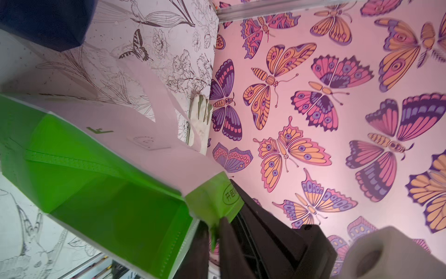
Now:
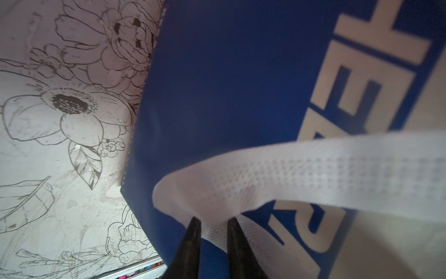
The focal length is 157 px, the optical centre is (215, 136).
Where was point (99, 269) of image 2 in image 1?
out of view
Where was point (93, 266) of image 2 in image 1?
out of view
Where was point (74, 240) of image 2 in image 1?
out of view
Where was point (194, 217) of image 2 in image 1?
moved
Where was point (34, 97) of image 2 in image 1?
out of view
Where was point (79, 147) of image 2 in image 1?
out of view
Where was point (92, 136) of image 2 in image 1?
out of view
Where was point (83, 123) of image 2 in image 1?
out of view
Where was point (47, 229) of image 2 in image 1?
out of view
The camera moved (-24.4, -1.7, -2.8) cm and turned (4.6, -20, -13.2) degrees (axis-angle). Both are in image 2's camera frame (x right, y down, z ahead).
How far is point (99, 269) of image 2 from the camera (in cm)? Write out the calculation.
Match in image 1: out of view, so can't triangulate
Estimated depth ≈ 19.4 cm
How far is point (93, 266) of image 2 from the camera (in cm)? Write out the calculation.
Match in image 1: out of view, so can't triangulate
Estimated depth ≈ 18.9 cm
